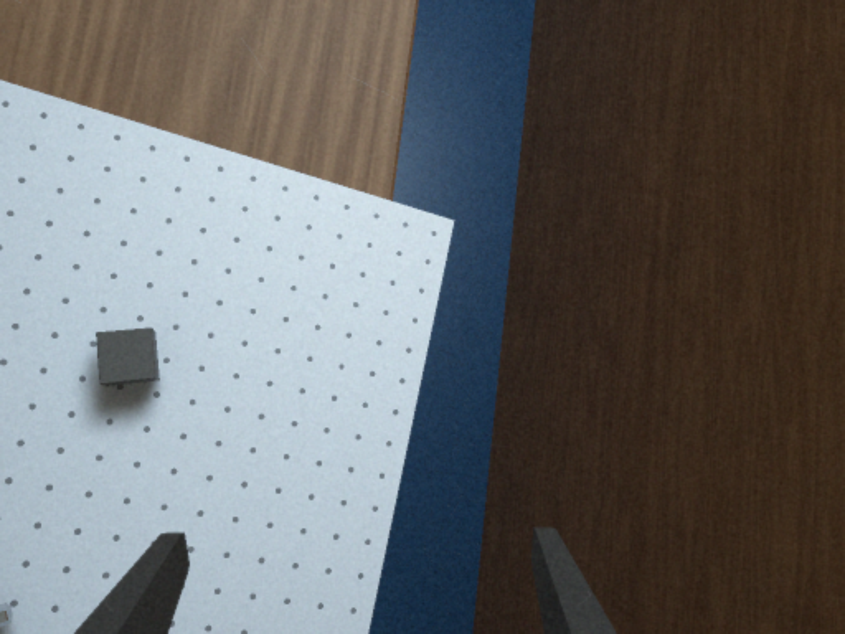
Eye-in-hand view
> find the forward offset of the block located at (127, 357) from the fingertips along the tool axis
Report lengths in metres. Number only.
0.148
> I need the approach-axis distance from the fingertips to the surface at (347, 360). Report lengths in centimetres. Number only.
18.8
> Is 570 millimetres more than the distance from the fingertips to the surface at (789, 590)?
Yes
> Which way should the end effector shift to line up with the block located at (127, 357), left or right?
left
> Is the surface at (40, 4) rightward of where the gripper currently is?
No
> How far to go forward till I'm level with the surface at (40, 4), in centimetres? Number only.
23.0
